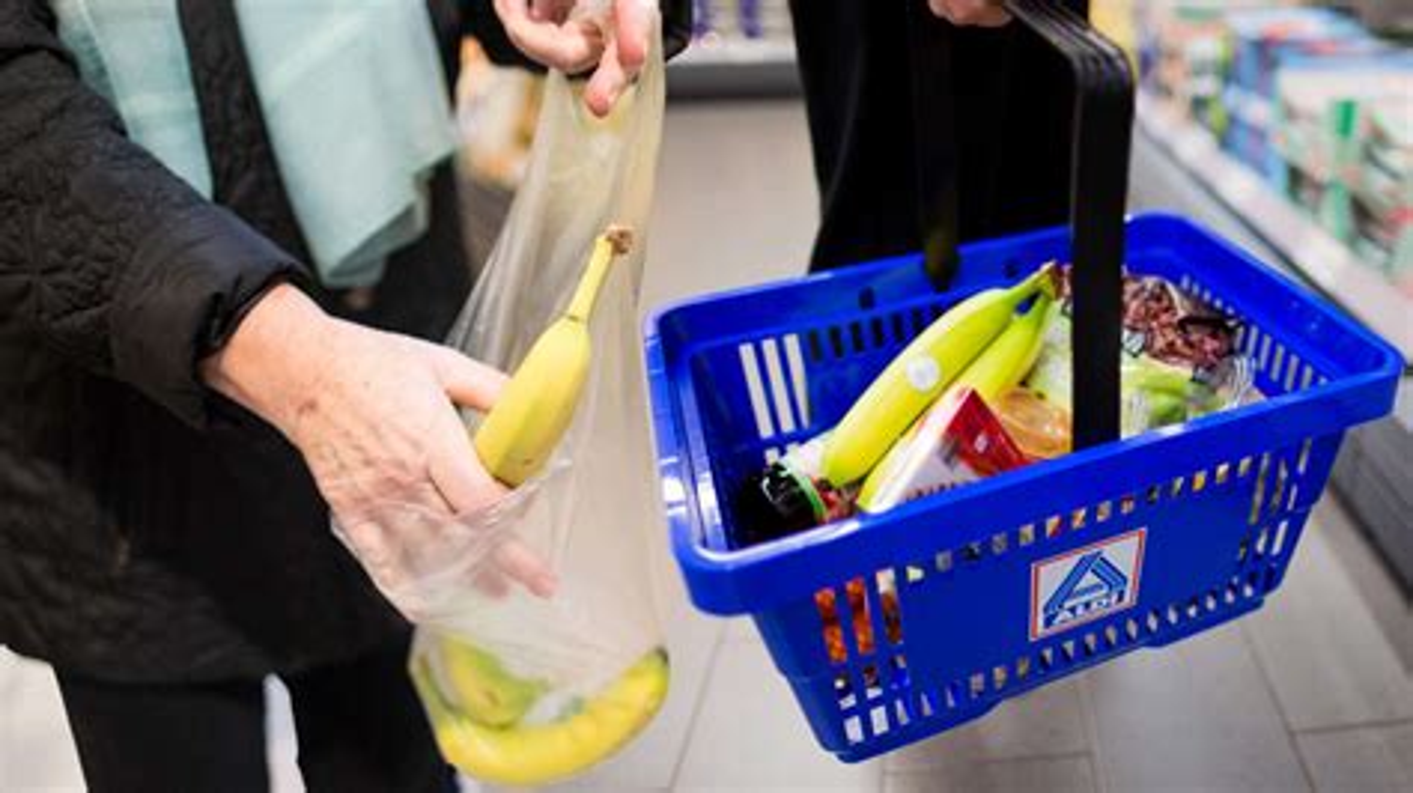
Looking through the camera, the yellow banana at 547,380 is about 82.1 cm away.
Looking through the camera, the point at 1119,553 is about 86.7 cm away.
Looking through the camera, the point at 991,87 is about 113.0 cm away.
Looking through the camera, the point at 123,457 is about 98.7 cm away.
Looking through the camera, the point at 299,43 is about 95.1 cm away.
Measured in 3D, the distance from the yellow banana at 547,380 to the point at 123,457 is 32.3 cm.
